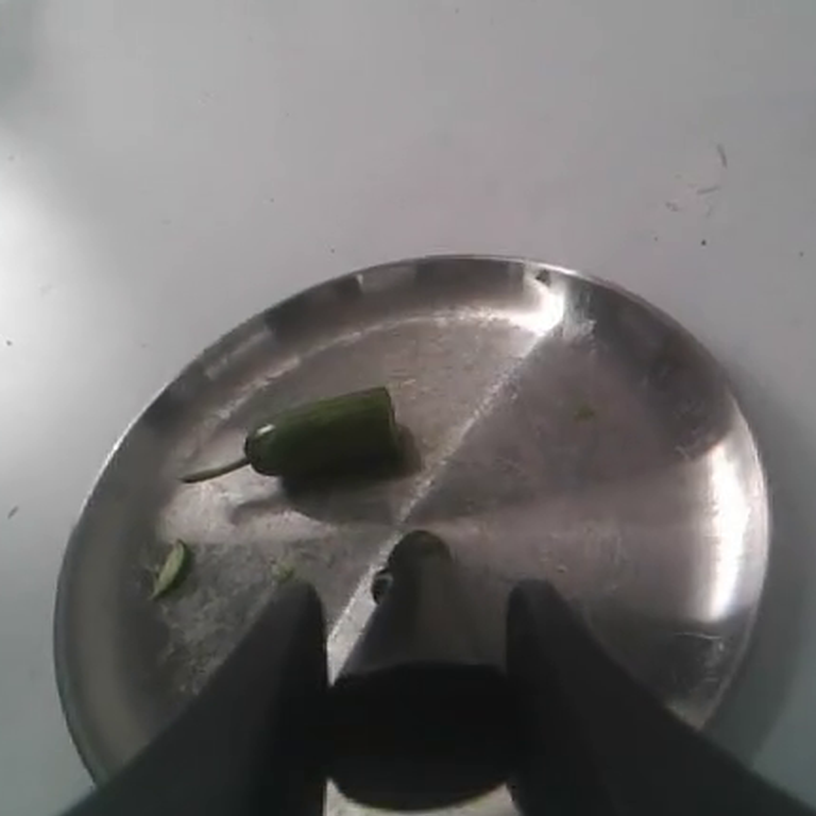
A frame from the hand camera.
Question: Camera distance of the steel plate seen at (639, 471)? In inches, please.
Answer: Approx. 12.8 inches.

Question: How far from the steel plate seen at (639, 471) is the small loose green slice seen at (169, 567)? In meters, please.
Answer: Approx. 0.174 meters.

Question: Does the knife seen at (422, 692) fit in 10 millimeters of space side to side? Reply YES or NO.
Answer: NO.

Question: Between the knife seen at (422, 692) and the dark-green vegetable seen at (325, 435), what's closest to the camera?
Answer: The knife.

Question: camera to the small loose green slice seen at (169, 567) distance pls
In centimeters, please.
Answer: Approx. 34.5 centimeters.

